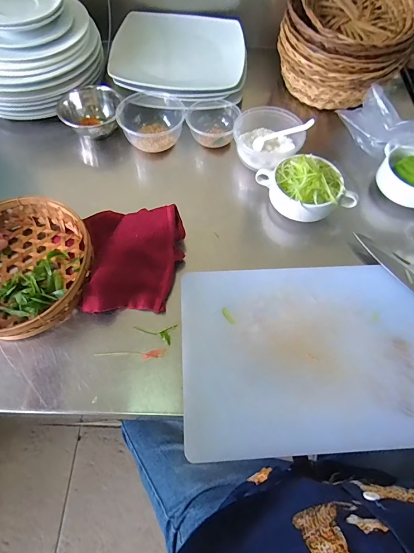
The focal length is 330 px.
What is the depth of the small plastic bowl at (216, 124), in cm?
57.3
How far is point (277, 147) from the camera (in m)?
0.513
